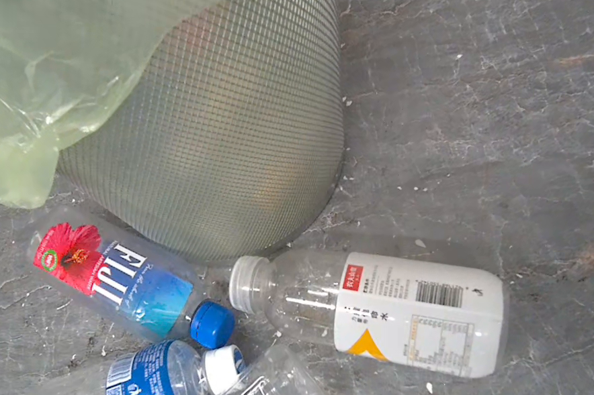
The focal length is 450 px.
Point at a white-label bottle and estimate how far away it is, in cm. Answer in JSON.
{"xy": [392, 309], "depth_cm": 28.5}
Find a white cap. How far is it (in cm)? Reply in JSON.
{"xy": [244, 269], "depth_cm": 34.0}
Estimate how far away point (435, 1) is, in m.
0.442
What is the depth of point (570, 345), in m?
0.321
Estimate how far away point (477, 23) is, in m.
0.424
